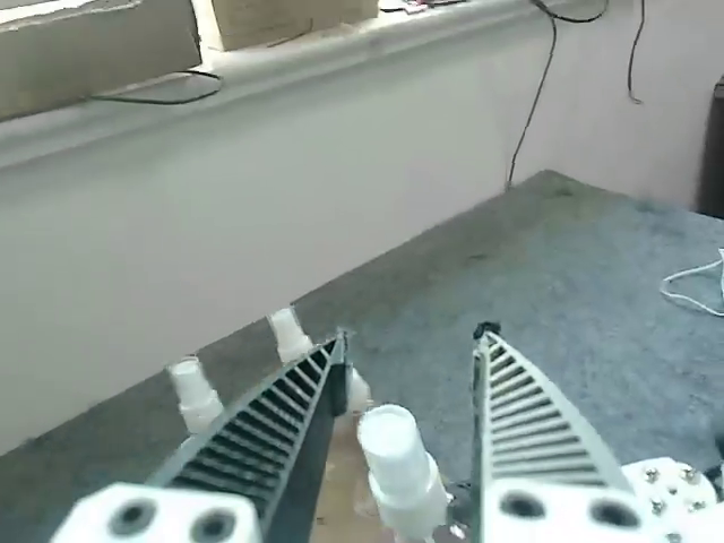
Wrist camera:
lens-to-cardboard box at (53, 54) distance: 33.7 cm.
